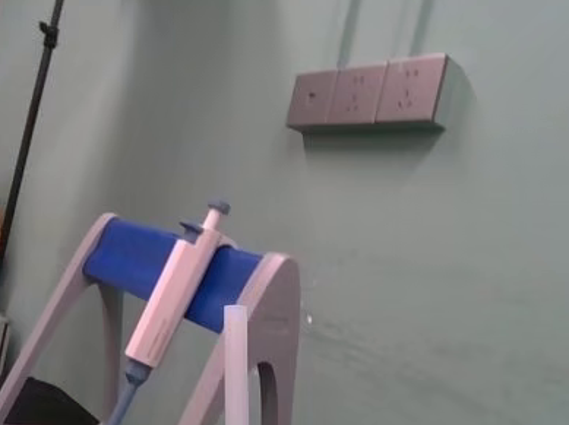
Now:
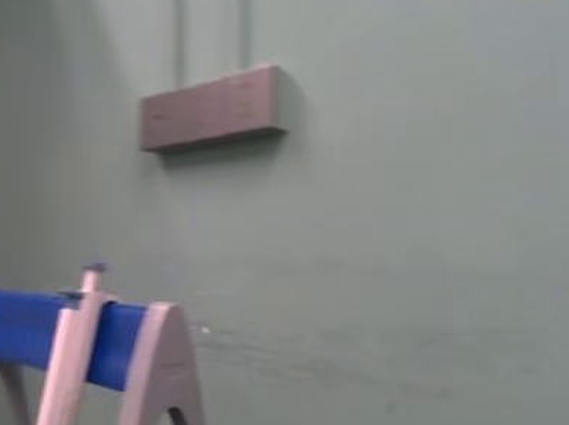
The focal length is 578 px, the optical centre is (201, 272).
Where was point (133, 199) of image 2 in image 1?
[267, 174]
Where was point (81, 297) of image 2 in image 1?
[199, 231]
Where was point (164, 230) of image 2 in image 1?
[290, 209]
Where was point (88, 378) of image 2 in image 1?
[186, 315]
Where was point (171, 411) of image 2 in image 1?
[262, 367]
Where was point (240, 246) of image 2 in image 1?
[366, 239]
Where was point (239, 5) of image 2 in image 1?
out of view
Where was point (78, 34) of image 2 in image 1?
[249, 4]
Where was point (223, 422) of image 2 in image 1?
[304, 415]
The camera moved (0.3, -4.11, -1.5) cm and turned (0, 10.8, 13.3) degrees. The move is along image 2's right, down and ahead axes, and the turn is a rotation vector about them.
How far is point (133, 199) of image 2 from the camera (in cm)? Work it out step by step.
Match in image 1: (267, 174)
Lens distortion: small
With the camera's turn undone = (267, 174) rotated by (0, -10.8, -13.3) degrees = (134, 174)
Disparity in y = 174 - 199 = -25 px
Pixels from centre = 174 - 272 = -98 px
Depth = (focal length · move down - pixels from centre · move ahead) / disparity = (578 · (-4.11) - (-98) · (-1.5)) / (-25) = (-2375.58 - 147) / (-25) = -2522.58 / (-25) = 100.9 cm
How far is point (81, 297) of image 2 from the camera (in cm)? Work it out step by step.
Match in image 1: (199, 231)
Lens distortion: small
With the camera's turn undone = (199, 231) rotated by (0, -10.8, -13.3) degrees = (80, 245)
Disparity in y = 245 - 297 = -52 px
Pixels from centre = 245 - 272 = -27 px
Depth = (focal length · move down - pixels from centre · move ahead) / disparity = (578 · (-4.11) - (-27) · (-1.5)) / (-52) = (-2375.58 - 40.5) / (-52) = -2416.08 / (-52) = 46.5 cm
